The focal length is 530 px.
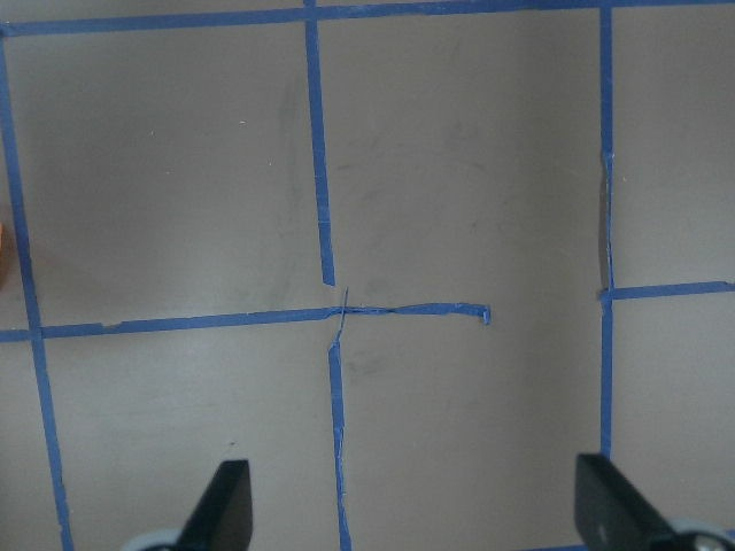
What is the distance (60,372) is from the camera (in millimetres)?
445

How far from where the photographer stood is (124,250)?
1.419ft

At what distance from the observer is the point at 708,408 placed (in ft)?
1.564

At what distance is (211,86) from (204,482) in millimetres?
333

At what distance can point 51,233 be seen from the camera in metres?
0.428

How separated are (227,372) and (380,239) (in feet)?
0.562

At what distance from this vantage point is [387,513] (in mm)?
477

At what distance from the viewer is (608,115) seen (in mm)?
434

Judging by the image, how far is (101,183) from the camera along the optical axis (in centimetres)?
42.4

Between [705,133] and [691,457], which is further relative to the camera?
[691,457]

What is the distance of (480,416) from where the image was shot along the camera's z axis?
46.8cm

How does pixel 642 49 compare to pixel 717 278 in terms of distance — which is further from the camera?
pixel 717 278

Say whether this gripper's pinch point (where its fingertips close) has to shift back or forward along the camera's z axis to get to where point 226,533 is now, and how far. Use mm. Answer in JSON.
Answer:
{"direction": "back", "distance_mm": 39}

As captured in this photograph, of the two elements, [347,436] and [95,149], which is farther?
[347,436]

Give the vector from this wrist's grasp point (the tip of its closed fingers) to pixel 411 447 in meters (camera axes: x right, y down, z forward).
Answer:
(0.025, 0.092, 0.309)

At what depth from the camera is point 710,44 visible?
1.410 ft

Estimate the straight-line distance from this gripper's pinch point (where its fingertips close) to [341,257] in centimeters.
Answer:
29.3

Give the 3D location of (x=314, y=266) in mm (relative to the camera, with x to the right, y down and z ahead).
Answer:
(-45, -9, 442)

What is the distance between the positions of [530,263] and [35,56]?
425 mm

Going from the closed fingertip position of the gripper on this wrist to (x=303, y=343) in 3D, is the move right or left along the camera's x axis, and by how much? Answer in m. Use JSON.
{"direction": "left", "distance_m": 0.067}

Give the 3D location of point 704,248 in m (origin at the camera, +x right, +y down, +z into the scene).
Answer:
(0.287, -0.025, 0.455)

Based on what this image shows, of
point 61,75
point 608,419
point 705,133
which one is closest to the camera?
point 61,75

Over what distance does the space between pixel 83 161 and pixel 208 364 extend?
191 millimetres

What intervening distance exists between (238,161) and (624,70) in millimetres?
319

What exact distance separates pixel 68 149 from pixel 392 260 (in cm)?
27.1

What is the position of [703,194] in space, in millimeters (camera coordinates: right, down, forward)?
(282, -70, 448)

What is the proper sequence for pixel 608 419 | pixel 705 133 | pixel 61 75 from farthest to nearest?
pixel 608 419, pixel 705 133, pixel 61 75
